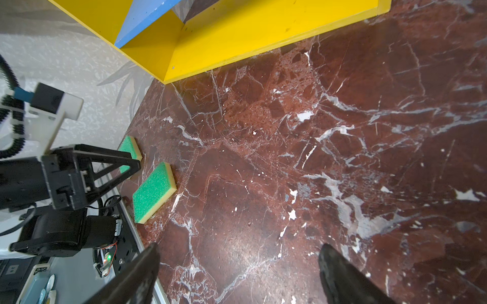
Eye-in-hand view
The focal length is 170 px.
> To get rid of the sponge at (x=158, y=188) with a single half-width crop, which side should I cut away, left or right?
Left
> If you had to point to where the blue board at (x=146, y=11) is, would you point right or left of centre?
Left
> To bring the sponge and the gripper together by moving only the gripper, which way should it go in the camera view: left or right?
Left
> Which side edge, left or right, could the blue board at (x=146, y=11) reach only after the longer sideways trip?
Right
